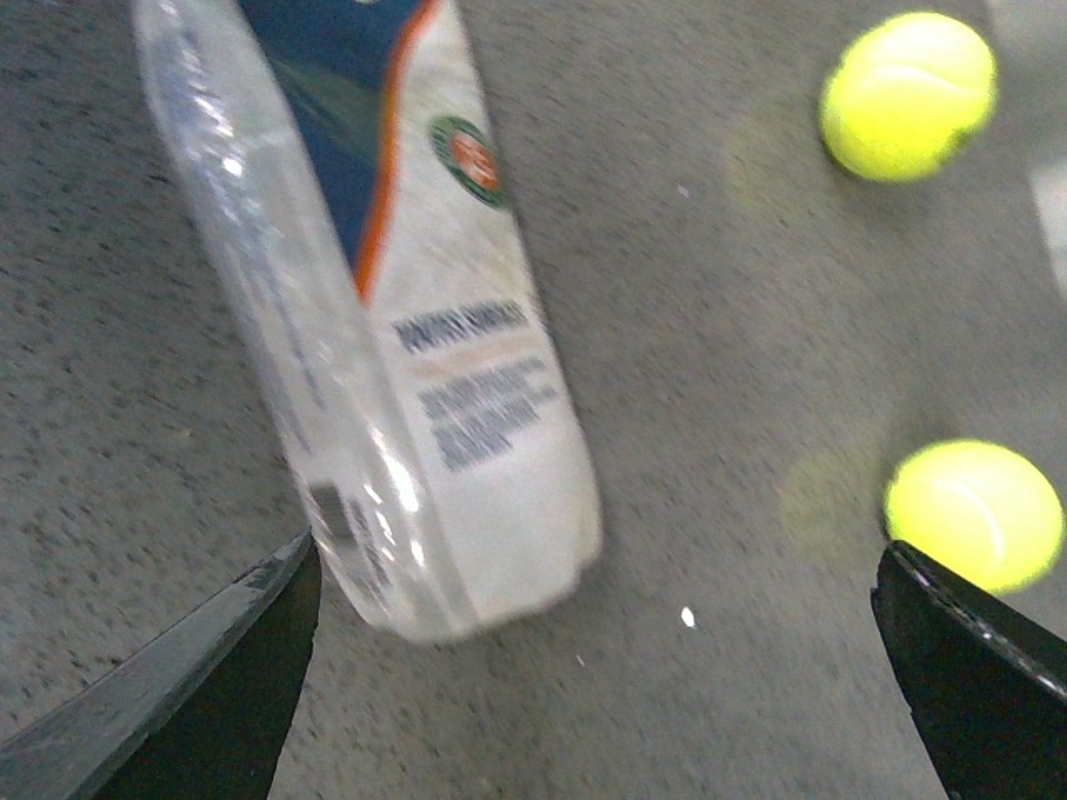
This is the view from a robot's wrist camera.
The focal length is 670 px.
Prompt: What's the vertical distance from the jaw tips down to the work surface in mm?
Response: 131 millimetres.

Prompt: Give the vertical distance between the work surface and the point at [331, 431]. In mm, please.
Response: 62 millimetres.

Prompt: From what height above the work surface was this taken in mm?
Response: 219 millimetres.

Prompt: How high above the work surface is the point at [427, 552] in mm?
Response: 68 millimetres.

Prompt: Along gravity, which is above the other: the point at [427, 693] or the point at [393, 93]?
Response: The point at [393, 93].

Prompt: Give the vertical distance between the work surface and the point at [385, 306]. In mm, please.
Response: 65 millimetres.

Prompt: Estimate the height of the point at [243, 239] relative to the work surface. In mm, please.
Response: 62 millimetres.

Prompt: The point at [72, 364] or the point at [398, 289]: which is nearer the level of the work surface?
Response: The point at [72, 364].

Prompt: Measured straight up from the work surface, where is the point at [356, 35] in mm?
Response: 54 millimetres.

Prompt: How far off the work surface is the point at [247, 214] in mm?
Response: 65 millimetres.

